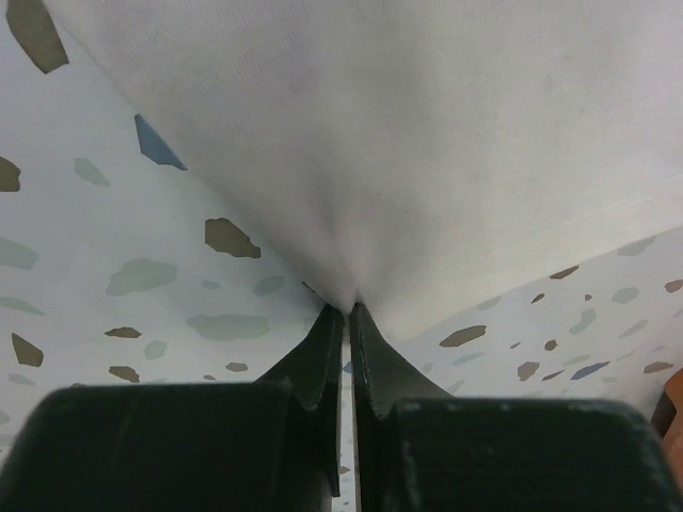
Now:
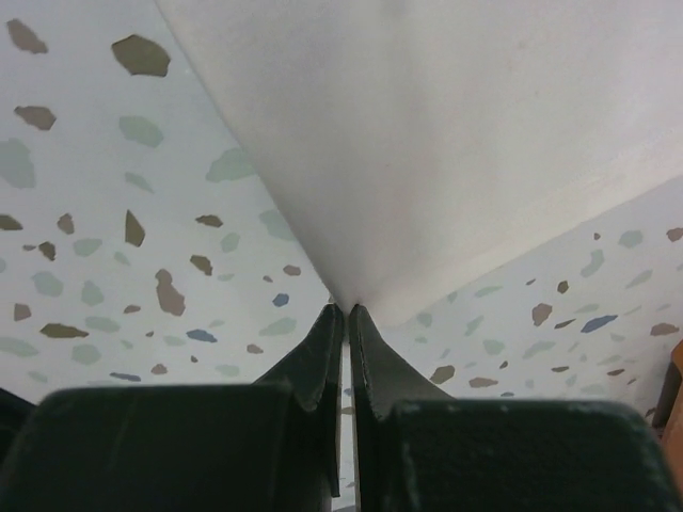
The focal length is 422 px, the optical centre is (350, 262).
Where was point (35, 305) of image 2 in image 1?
out of view
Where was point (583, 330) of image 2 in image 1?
[572, 378]
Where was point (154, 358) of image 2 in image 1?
hidden
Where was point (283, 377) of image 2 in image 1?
on the gripper
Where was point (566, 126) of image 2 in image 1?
[553, 198]
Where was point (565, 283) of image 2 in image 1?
[552, 341]
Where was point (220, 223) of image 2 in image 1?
[140, 333]
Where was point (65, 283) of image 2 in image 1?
out of view
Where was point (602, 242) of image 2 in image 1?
[593, 302]
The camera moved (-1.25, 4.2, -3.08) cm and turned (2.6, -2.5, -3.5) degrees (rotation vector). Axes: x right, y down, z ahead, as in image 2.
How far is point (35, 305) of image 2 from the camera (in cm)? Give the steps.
Match in image 1: out of view, so can't triangulate
Depth by eye ≈ 19.1 cm
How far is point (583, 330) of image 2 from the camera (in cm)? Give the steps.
Match in image 1: (572, 378)
Lens distortion: small
Corrected for the turn = (572, 378) rotated by (-2.6, 2.5, 3.5) degrees = (591, 417)
Disparity in y = 417 − 330 = 87 px
Pixels from centre = 417 − 262 = 155 px
Depth = (focal length × move down − pixels from centre × move ahead) ÷ disparity = (422 × 4.2 − 155 × (-3.08)) ÷ 87 = (1772.4 − (-477.4)) ÷ 87 = 2249.8 ÷ 87 = 25.9 cm
